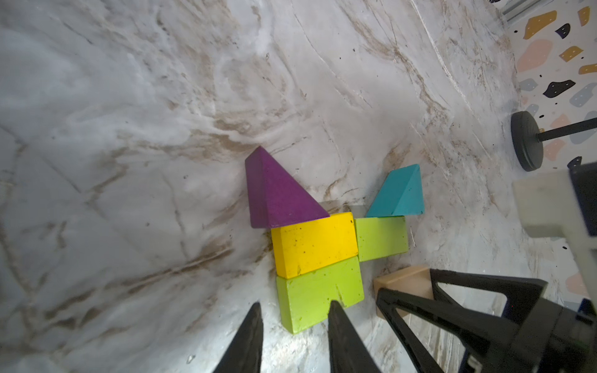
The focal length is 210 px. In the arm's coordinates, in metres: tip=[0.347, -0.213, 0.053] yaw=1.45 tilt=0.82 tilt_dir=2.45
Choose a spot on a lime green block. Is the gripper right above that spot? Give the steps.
Lime green block: at (381, 237)
Where the gripper would land: (262, 292)
Gap right in the picture ≈ 0.092 m
Gap up in the picture ≈ 0.031 m
Picture right, in the arm's axes = (cos(yaw), sin(yaw)) = (cos(1.45), sin(1.45)) = (0.121, 0.993)
Picture up, in the arm's axes = (-sin(yaw), cos(yaw)) = (-0.993, 0.121)
Move = gap right × picture right + gap up × picture up = 0.092 × (0.121, 0.993) + 0.031 × (-0.993, 0.121) = (-0.020, 0.095) m
Target = tip + move = (0.347, -0.213) + (-0.020, 0.095) = (0.327, -0.118) m
Distance to move = √((-0.020)² + 0.095²) = 0.097 m
Lined up (within 0.02 m)? 0.097 ≥ 0.02, so no
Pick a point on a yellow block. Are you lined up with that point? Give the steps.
Yellow block: at (313, 241)
Where the gripper would land: (262, 292)
Gap right in the picture ≈ 0.027 m
Gap up in the picture ≈ 0.028 m
Picture right, in the arm's axes = (cos(yaw), sin(yaw)) = (cos(1.45), sin(1.45)) = (0.121, 0.993)
Picture up, in the arm's axes = (-sin(yaw), cos(yaw)) = (-0.993, 0.121)
Move = gap right × picture right + gap up × picture up = 0.027 × (0.121, 0.993) + 0.028 × (-0.993, 0.121) = (-0.025, 0.030) m
Target = tip + move = (0.347, -0.213) + (-0.025, 0.030) = (0.322, -0.183) m
Distance to move = √((-0.025)² + 0.030²) = 0.039 m
Lined up (within 0.02 m)? 0.039 ≥ 0.02, so no
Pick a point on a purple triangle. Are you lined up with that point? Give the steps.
Purple triangle: at (274, 193)
Where the gripper would land: (262, 292)
Gap right in the picture ≈ -0.007 m (measured parallel to the ground, though from here the point appears right of the landing spot)
Gap up in the picture ≈ 0.052 m
Picture right, in the arm's axes = (cos(yaw), sin(yaw)) = (cos(1.45), sin(1.45)) = (0.121, 0.993)
Picture up, in the arm's axes = (-sin(yaw), cos(yaw)) = (-0.993, 0.121)
Move = gap right × picture right + gap up × picture up = -0.007 × (0.121, 0.993) + 0.052 × (-0.993, 0.121) = (-0.052, -0.001) m
Target = tip + move = (0.347, -0.213) + (-0.052, -0.001) = (0.295, -0.214) m
Distance to move = √((-0.052)² + (-0.001)²) = 0.052 m
Lined up (within 0.02 m)? 0.052 ≥ 0.02, so no
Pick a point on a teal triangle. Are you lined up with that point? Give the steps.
Teal triangle: at (400, 193)
Where the gripper would land: (262, 292)
Gap right in the picture ≈ 0.103 m
Gap up in the picture ≈ 0.063 m
Picture right, in the arm's axes = (cos(yaw), sin(yaw)) = (cos(1.45), sin(1.45)) = (0.121, 0.993)
Picture up, in the arm's axes = (-sin(yaw), cos(yaw)) = (-0.993, 0.121)
Move = gap right × picture right + gap up × picture up = 0.103 × (0.121, 0.993) + 0.063 × (-0.993, 0.121) = (-0.050, 0.110) m
Target = tip + move = (0.347, -0.213) + (-0.050, 0.110) = (0.297, -0.103) m
Distance to move = √((-0.050)² + 0.110²) = 0.121 m
Lined up (within 0.02 m)? 0.121 ≥ 0.02, so no
